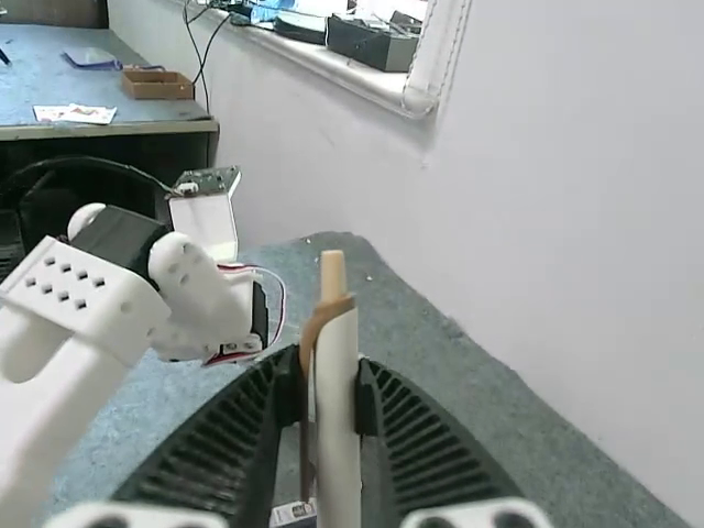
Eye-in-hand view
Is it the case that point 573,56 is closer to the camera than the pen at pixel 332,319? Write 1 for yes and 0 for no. 0
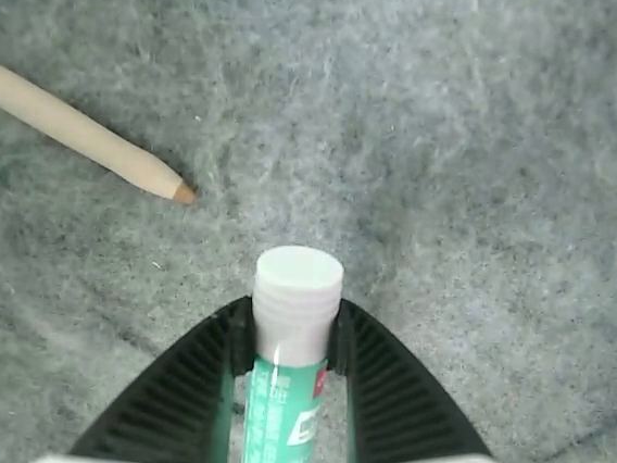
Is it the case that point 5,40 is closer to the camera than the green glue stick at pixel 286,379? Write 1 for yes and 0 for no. 0
